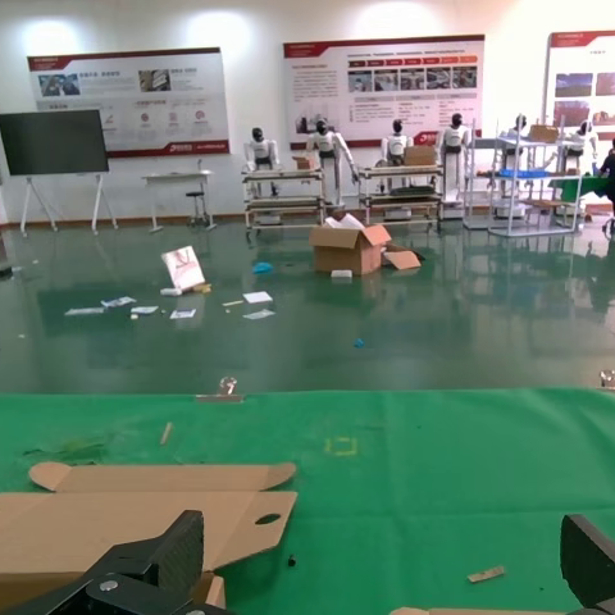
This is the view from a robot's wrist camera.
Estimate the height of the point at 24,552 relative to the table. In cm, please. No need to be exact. 4
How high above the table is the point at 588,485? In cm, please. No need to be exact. 0
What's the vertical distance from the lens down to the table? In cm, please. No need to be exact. 35
